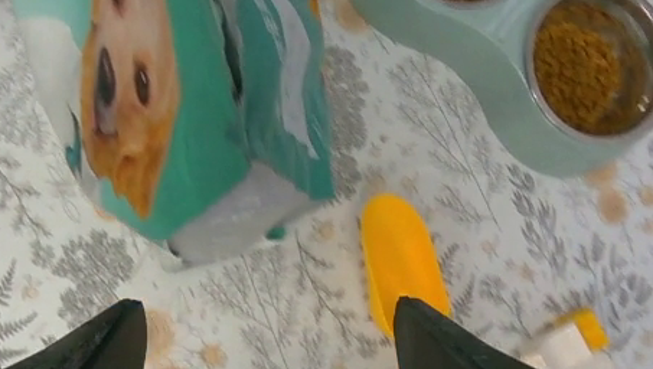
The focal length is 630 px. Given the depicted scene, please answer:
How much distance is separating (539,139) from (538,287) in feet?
0.415

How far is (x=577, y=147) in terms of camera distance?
518mm

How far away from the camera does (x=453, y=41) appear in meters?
0.521

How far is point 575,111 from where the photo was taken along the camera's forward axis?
550mm

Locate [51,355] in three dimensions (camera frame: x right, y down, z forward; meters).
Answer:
(-0.046, 0.029, 0.099)

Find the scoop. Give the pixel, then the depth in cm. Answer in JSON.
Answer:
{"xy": [401, 260], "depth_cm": 47.5}

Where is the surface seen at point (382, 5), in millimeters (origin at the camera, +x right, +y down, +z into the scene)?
(43, -142, 516)

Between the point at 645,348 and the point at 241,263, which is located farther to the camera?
the point at 645,348

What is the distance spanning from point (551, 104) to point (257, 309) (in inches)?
11.81

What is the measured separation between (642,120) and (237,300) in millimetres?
357

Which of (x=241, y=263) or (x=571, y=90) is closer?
(x=241, y=263)

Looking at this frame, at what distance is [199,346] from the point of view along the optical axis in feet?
1.544

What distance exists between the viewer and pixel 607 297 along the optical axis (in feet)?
1.832

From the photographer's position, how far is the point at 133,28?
213 mm

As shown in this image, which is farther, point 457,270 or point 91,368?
point 457,270

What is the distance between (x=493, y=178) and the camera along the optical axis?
1.796 feet

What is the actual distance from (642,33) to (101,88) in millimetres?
466

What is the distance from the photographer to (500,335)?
0.530 meters
